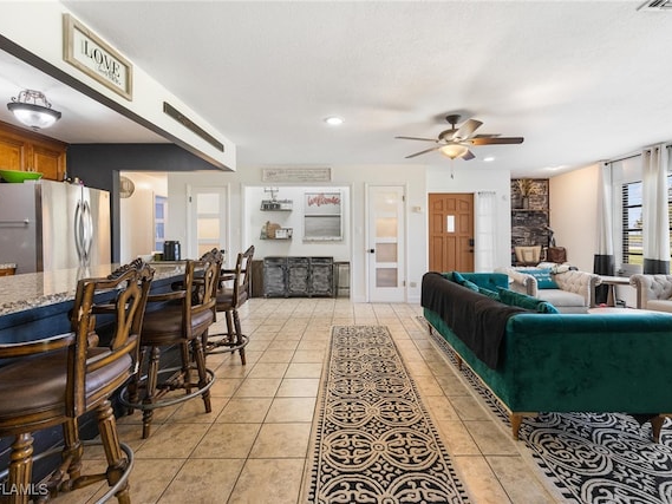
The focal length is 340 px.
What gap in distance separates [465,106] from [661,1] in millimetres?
1575

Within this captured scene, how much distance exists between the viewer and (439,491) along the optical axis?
4.97ft

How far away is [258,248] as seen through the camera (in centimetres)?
723

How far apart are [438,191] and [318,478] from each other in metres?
6.02

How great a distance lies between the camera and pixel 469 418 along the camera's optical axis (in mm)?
2133

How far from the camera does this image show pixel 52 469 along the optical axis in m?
1.73

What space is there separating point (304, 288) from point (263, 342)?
9.44 ft

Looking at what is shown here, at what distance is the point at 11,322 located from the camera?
1.48 meters

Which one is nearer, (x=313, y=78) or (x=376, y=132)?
(x=313, y=78)

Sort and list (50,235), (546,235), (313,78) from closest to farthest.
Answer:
1. (313,78)
2. (50,235)
3. (546,235)

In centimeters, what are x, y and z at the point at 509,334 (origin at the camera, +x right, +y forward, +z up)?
(97, 186, -46)

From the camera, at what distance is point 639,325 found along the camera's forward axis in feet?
5.88

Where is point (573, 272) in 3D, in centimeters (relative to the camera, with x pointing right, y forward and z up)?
(318, 443, -27)

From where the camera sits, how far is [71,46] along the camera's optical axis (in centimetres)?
195

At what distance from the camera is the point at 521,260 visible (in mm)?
7035

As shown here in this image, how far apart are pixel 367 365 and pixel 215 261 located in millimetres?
1635

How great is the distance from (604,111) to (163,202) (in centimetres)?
782

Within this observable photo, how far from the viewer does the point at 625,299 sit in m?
5.64

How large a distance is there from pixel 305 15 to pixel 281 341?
307cm

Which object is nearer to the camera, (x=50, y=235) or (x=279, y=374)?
(x=279, y=374)

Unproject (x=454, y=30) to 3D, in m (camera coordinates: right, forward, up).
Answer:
(0.74, 2.09, 1.39)

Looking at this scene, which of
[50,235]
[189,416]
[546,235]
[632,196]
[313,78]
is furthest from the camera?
[546,235]
